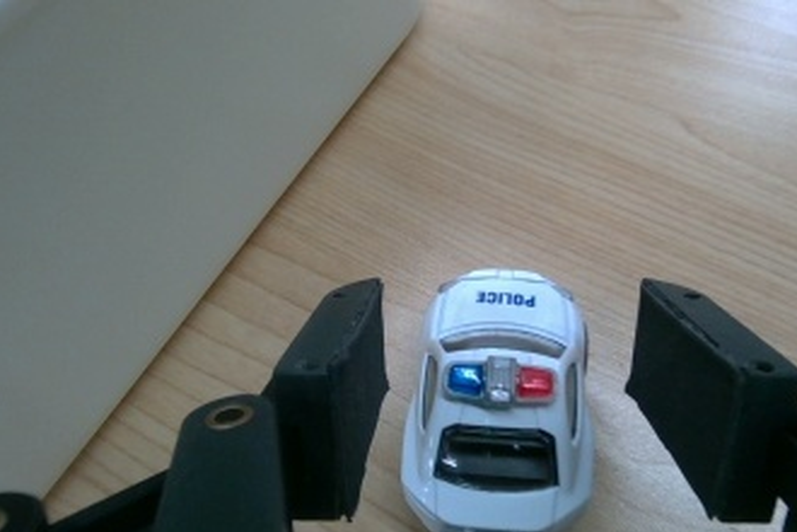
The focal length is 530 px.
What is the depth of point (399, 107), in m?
0.182
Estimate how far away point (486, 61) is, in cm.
19.0
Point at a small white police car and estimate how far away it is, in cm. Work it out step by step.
Location: (498, 419)
Edge pixels: (410, 402), (591, 420)
Size in pixels = √((591 - 410)² + (420 - 402)²) = 182 px
Physical size ≈ 3.2 cm
Distance = focal length × physical size / size in pixels = 530 × 3.2 / 182 = 9.3 cm
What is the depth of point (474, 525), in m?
0.084
